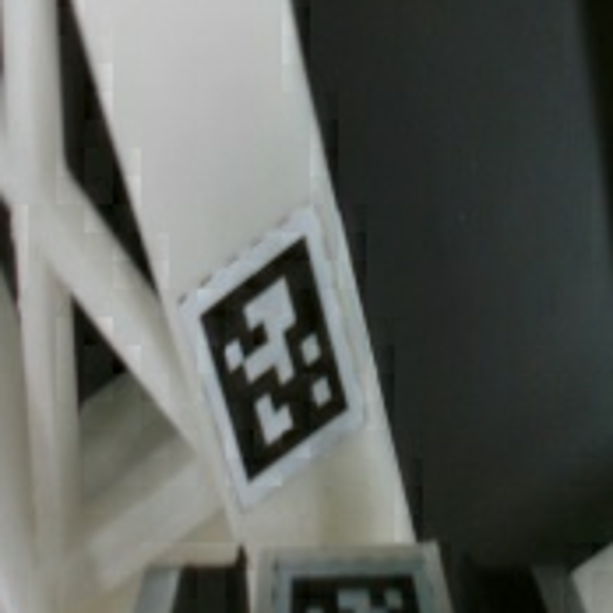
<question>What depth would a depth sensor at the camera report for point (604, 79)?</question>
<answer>19.1 cm</answer>
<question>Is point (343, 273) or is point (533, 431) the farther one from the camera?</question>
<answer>Point (533, 431)</answer>
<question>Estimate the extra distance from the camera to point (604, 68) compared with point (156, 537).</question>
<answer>7.3 cm</answer>
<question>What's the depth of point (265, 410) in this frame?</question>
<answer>10.1 cm</answer>
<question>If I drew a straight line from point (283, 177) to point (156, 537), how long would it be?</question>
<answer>5.4 cm</answer>
